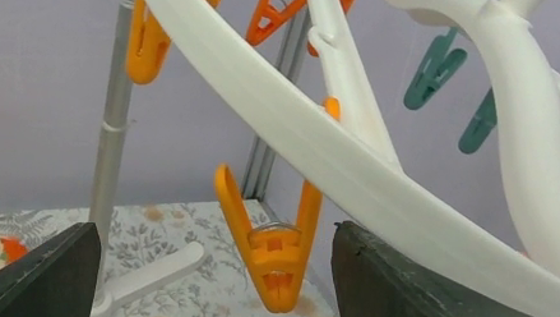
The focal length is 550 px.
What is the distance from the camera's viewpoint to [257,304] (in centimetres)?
72.5

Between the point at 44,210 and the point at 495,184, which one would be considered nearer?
the point at 495,184

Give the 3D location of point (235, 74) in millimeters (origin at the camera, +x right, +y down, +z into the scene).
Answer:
(-12, -21, 140)

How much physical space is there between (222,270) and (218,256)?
0.029 meters

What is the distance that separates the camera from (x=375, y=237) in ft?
0.421

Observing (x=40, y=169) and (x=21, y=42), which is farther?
(x=40, y=169)

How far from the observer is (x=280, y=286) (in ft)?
0.577

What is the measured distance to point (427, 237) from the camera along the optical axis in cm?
12.3

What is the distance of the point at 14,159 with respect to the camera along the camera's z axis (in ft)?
2.434

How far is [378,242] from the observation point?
0.126 m

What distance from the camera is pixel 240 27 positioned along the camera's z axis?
2.617 ft

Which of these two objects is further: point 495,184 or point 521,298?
point 495,184

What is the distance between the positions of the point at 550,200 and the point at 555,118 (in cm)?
3.9

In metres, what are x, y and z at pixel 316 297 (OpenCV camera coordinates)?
(0.049, 0.192, 0.774)

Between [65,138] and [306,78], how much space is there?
0.367 meters

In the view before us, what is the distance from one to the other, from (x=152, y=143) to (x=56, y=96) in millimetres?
167

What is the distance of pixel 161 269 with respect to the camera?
0.713 meters

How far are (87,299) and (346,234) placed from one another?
2.59 inches

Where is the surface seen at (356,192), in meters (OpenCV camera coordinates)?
(0.017, 0.008, 0.127)

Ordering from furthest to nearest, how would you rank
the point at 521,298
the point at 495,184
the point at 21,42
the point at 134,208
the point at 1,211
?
the point at 134,208 > the point at 1,211 > the point at 21,42 > the point at 495,184 > the point at 521,298

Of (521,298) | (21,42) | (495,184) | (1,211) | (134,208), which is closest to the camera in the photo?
(521,298)

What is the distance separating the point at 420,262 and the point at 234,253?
2.281ft

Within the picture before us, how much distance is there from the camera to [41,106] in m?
0.720
